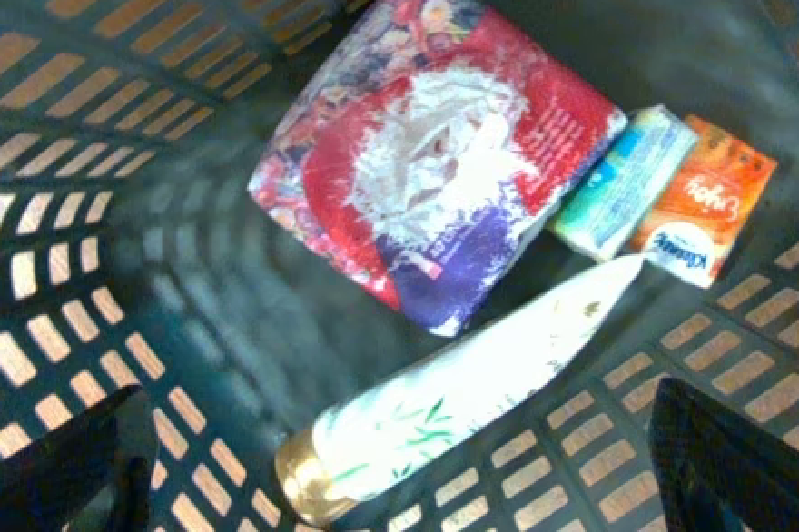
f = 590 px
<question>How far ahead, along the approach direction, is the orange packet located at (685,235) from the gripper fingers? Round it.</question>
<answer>around 7 in</answer>
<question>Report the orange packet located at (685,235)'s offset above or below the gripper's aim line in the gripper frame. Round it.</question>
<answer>down: 3 in</answer>
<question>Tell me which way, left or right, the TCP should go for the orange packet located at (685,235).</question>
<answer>right</answer>
